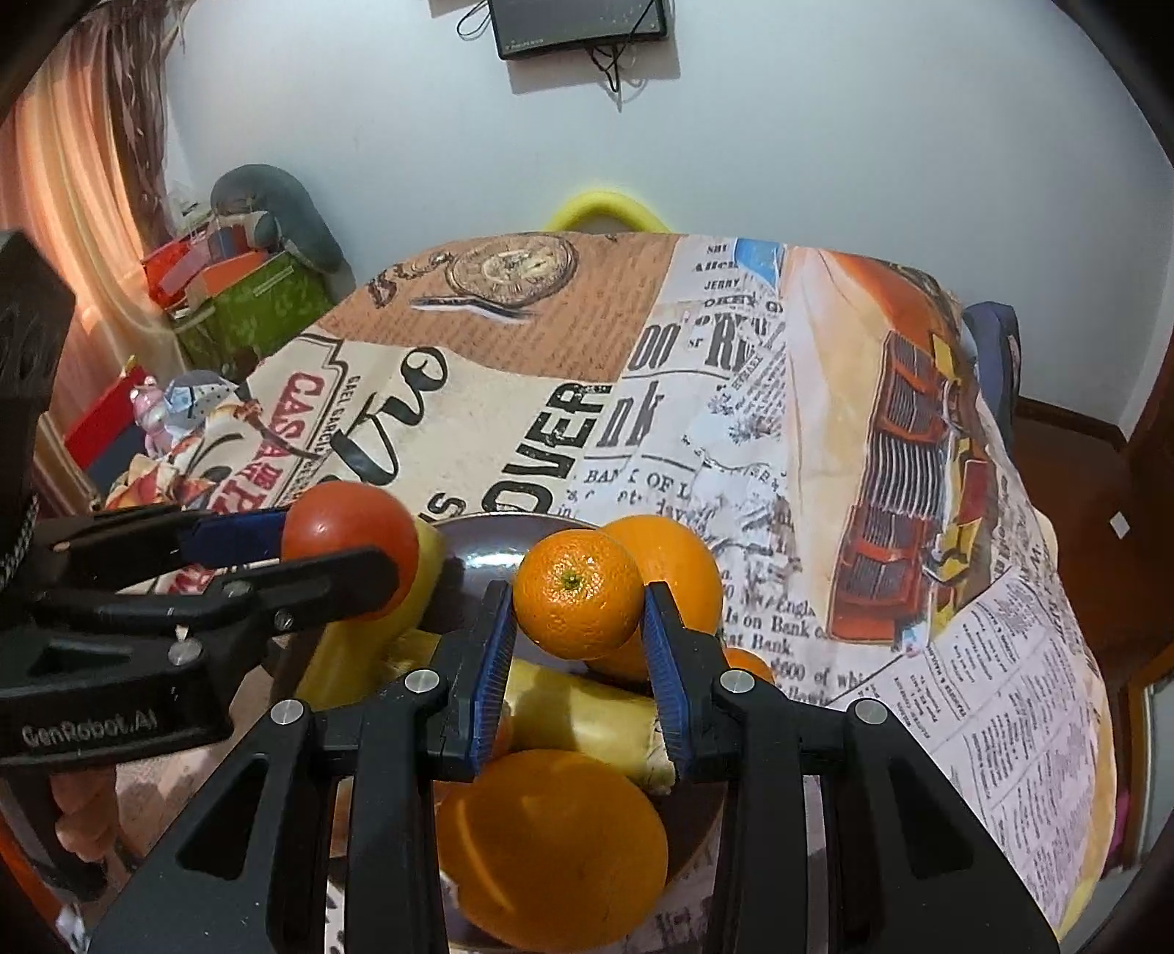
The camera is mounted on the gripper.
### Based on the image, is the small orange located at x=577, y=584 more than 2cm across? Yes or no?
Yes.

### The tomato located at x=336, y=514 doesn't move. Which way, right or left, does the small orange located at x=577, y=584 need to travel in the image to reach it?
Left.

